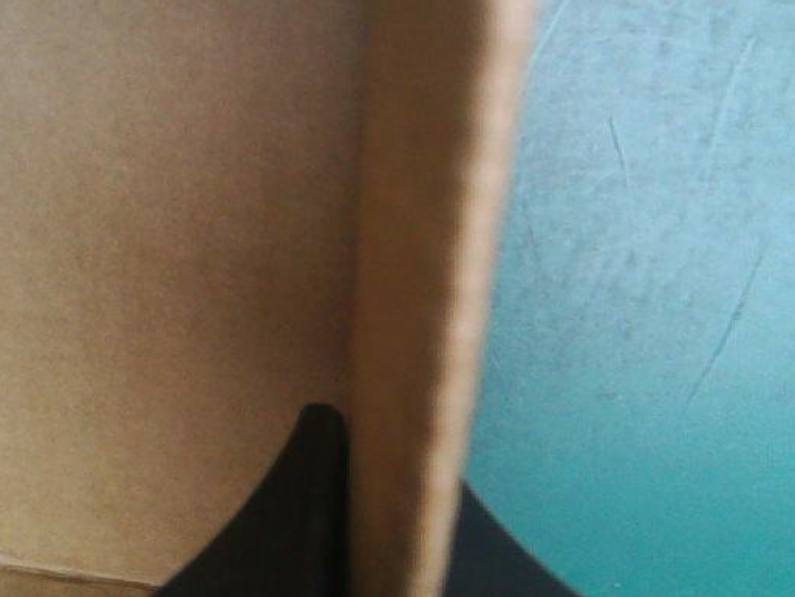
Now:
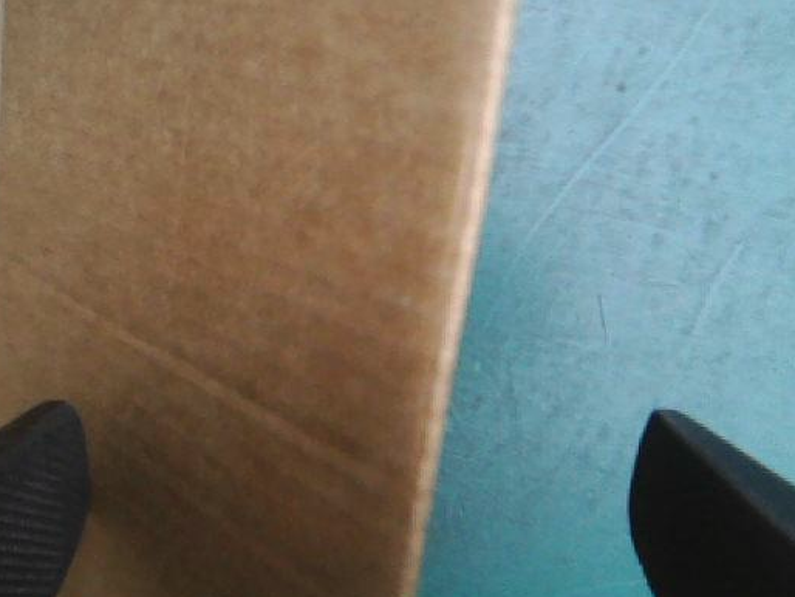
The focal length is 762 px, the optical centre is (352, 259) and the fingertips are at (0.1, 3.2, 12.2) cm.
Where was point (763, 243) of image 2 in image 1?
[775, 34]
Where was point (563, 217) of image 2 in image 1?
[561, 41]
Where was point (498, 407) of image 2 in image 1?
[520, 252]
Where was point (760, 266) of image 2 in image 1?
[775, 59]
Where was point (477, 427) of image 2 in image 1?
[500, 276]
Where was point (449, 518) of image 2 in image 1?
[486, 371]
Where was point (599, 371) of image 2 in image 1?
[619, 198]
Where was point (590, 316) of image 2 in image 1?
[602, 142]
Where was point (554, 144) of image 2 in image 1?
out of view
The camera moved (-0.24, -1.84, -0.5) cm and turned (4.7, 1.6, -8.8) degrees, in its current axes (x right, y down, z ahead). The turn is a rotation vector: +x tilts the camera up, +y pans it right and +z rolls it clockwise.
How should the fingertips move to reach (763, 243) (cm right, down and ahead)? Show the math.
In image 1: (775, 34)
Lens distortion: small
With the camera's turn undone = (775, 34) rotated by (-4.7, -1.6, 8.8) degrees = (764, 166)
Disparity in y = 166 - 243 = -77 px
Pixels from centre = 166 - 259 = -93 px
Depth = (focal length · move down - pixels from centre · move ahead) / disparity = (762 · (-1.84) - (-93) · (-0.5)) / (-77) = (-1402.08 - 46.5) / (-77) = -1448.58 / (-77) = 18.8 cm
Right of the camera = (x - centre x) · depth / focal length = (763 - 352) · 18.8 / 762 = 10.1 cm
Down from the camera = (y - centre y) · depth / focal length = (243 - 259) · 18.8 / 762 = -0.4 cm
Offset = (right, down, depth) - fingertips = (10.1, -0.4, 18.8) - (0.1, 3.2, 12.2) = (10.0, -3.6, 6.6) cm
If I closed now, would that point be between the fingertips? no
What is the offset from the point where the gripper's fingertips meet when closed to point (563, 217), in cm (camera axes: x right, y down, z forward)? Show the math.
In image 1: (561, 41)
Lens distortion: small
With the camera's turn undone = (561, 41) rotated by (-4.7, -1.6, 8.8) degrees = (560, 140)
Disparity in y = 140 - 217 = -77 px
Pixels from centre = 140 - 259 = -119 px
Depth = (focal length · move down - pixels from centre · move ahead) / disparity = (762 · (-1.84) - (-119) · (-0.5)) / (-77) = (-1402.08 - 59.5) / (-77) = -1461.58 / (-77) = 19.0 cm
Right of the camera = (x - centre x) · depth / focal length = (563 - 352) · 19.0 / 762 = 5.3 cm
Down from the camera = (y - centre y) · depth / focal length = (217 - 259) · 19.0 / 762 = -1.0 cm
Offset = (right, down, depth) - fingertips = (5.3, -1.0, 19.0) - (0.1, 3.2, 12.2) = (5.2, -4.2, 6.8) cm
If I closed now, would that point be between the fingertips? no
